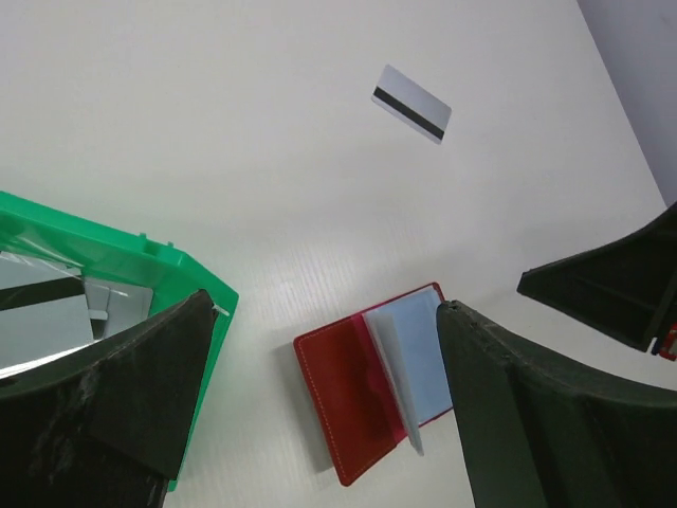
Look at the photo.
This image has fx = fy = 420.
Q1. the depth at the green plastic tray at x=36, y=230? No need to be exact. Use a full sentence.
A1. The green plastic tray appears at a camera distance of 21 centimeters.

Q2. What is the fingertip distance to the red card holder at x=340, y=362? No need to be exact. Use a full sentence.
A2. The straight-line distance between the gripper tips and the red card holder is 17 centimeters.

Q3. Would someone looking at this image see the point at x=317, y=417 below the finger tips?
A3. Yes.

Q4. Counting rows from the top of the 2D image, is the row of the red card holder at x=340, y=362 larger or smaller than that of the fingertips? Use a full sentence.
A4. The row number is larger for the red card holder at x=340, y=362.

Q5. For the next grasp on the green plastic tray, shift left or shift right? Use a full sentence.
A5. With respect to the fingers, the green plastic tray is located on the left.

